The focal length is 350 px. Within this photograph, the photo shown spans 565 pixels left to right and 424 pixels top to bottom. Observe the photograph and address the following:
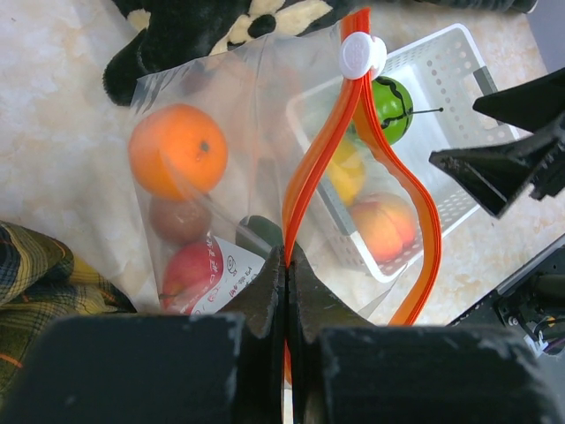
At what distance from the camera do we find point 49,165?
323 millimetres

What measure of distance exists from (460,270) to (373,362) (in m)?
0.53

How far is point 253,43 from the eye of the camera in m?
0.37

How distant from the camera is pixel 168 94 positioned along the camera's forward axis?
33.1 centimetres

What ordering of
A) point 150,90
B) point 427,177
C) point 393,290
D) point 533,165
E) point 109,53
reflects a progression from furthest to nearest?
1. point 427,177
2. point 393,290
3. point 109,53
4. point 150,90
5. point 533,165

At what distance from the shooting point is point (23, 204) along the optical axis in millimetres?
311

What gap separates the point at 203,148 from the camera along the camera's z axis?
0.885ft

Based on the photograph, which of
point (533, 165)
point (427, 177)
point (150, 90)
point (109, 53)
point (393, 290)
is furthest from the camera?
point (427, 177)

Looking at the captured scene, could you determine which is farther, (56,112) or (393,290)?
(393,290)

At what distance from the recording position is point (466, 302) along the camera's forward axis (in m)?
0.50

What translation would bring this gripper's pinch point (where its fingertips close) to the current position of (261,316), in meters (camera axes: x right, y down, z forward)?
(-0.007, 0.004, -0.072)

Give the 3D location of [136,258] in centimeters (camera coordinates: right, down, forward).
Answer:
(-15.0, 4.6, 34.2)

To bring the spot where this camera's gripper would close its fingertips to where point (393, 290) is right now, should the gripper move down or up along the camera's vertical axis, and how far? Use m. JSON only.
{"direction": "down", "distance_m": 0.082}

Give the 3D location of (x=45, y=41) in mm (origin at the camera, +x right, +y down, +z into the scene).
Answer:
(-235, -167, 332)

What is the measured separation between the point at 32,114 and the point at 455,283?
54.9 cm

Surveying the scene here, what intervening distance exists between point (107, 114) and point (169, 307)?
20.3cm

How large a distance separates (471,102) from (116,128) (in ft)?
1.47

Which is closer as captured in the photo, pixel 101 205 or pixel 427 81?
pixel 101 205

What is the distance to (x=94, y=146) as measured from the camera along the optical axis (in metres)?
0.34

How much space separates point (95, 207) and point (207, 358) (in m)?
0.35

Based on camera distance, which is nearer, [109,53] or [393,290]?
[109,53]

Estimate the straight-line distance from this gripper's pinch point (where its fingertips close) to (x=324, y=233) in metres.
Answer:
0.25

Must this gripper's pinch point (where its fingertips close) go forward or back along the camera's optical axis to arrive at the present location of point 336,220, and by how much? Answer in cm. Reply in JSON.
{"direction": "forward", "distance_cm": 19.8}

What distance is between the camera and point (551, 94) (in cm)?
30.0

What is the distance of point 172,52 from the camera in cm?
29.3

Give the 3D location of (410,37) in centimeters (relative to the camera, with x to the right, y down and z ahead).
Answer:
(18.5, -26.3, 51.3)

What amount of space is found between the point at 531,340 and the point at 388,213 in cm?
36.4
